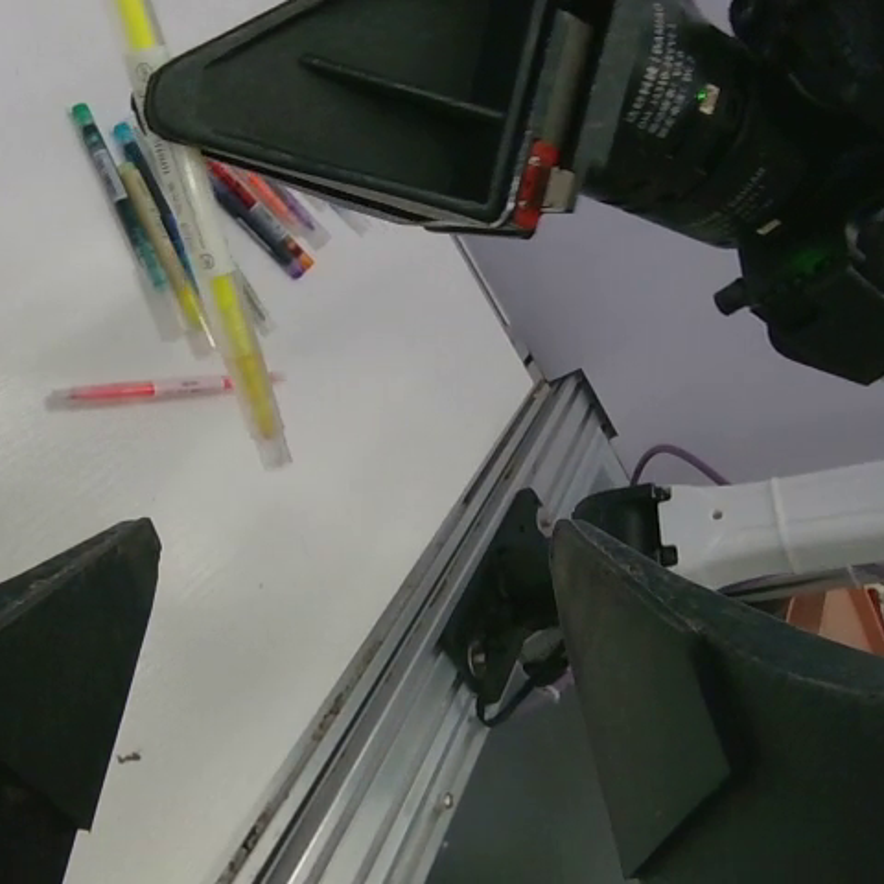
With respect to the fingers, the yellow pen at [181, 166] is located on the left.
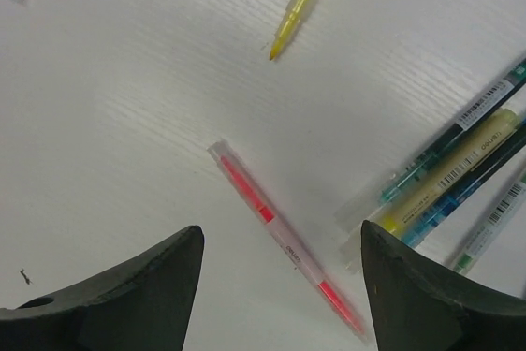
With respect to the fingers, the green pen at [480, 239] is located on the right.
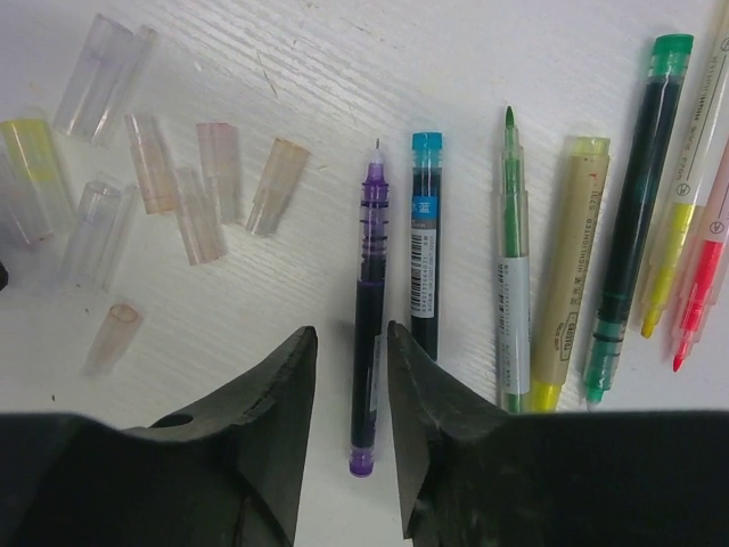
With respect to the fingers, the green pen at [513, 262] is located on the right.
